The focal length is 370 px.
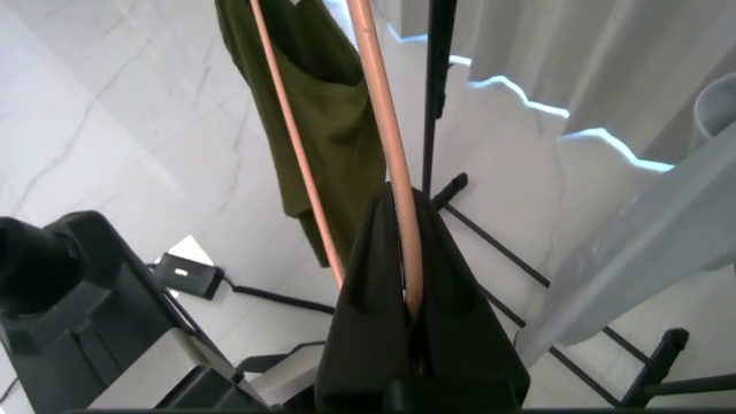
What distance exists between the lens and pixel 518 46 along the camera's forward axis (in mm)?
1335

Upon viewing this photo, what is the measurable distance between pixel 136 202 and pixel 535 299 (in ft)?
4.57

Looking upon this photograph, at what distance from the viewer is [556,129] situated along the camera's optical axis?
4.406 ft

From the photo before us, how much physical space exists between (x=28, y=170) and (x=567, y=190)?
2.06 meters

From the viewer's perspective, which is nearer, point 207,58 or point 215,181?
point 215,181

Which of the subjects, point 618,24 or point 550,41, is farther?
point 550,41

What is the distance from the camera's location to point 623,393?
0.93 metres

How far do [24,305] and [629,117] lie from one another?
1.50m

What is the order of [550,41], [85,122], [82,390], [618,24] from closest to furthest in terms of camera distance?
[82,390], [618,24], [550,41], [85,122]

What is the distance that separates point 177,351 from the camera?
0.36 m

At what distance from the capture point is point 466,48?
4.910ft

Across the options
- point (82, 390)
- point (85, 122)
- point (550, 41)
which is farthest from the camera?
point (85, 122)

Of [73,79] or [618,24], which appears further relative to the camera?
[73,79]

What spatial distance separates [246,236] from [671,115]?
1.35 m

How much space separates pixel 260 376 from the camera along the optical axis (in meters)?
0.81

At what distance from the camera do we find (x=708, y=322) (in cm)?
98.5

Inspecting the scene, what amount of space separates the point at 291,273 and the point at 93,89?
53.49 inches

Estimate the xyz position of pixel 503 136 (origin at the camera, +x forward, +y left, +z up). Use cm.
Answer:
(135.9, -50.6, 25.7)

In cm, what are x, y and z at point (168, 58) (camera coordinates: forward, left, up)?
(172.8, 92.1, 69.5)

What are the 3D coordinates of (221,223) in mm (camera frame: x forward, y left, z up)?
(1282, 496, -60)

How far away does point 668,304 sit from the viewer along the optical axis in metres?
1.02

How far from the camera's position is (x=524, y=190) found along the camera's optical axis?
1.24 meters

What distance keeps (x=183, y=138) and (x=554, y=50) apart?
1399mm
